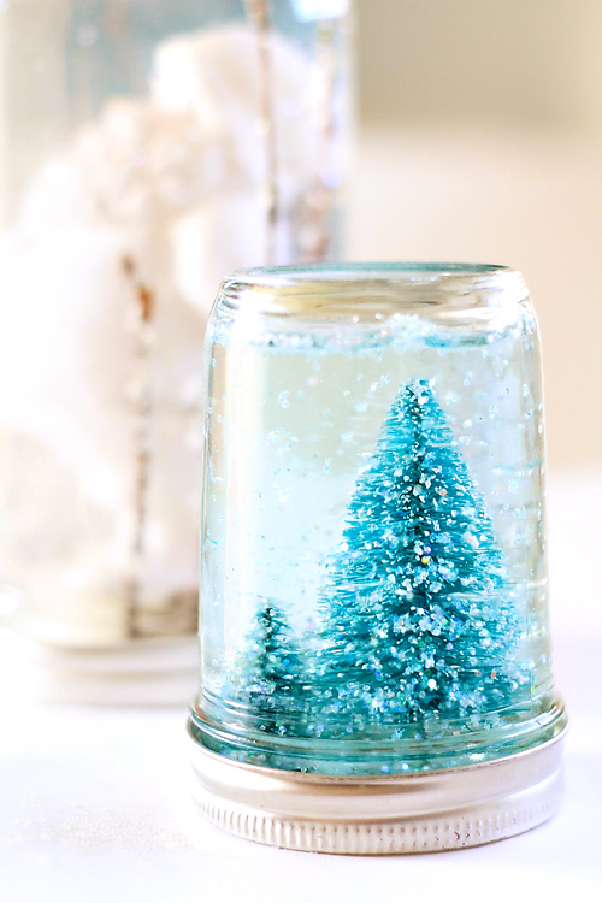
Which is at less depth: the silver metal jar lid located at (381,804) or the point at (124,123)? The silver metal jar lid located at (381,804)
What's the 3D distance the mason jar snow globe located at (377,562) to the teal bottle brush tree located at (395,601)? Roughly 0.8cm
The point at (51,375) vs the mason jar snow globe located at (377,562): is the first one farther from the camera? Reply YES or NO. YES
